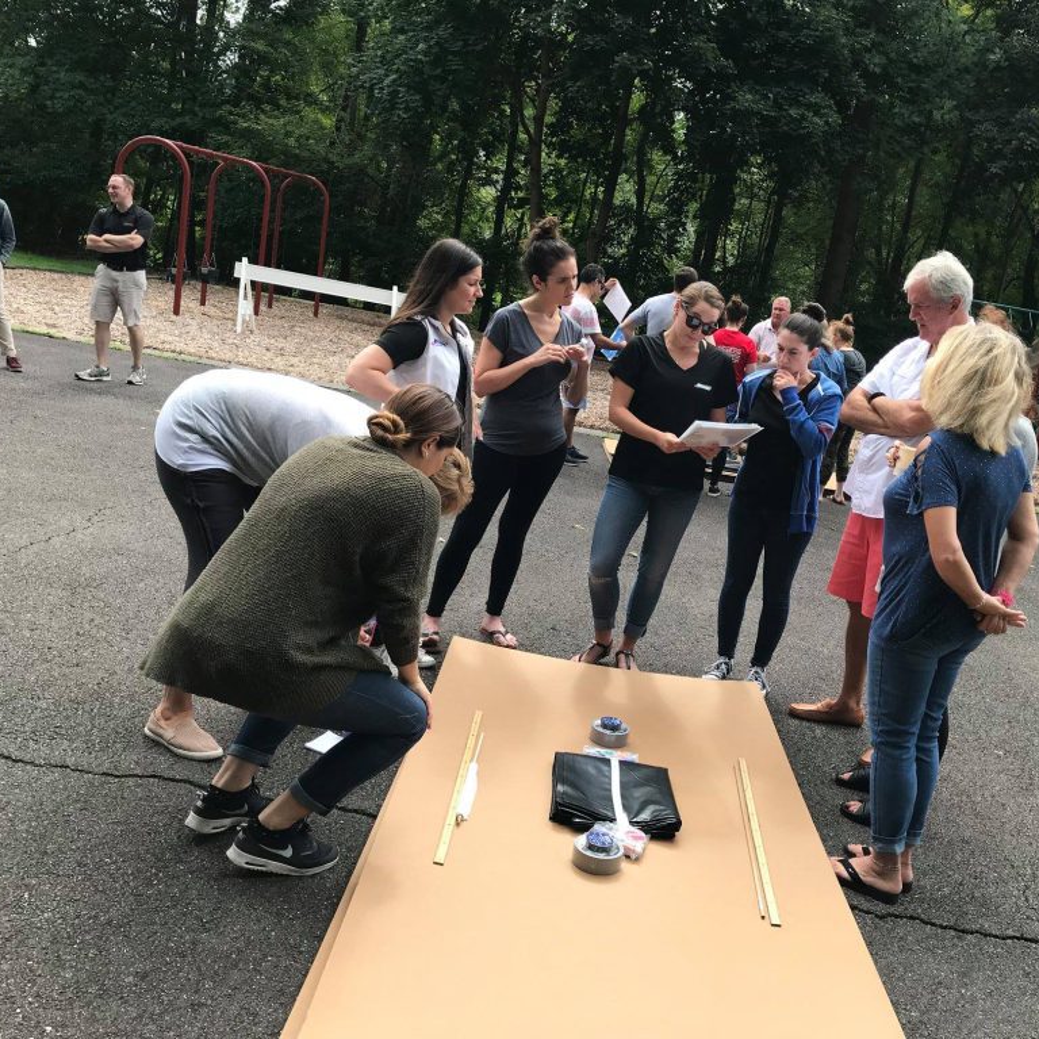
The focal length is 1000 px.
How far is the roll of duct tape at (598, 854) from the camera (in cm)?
270.5
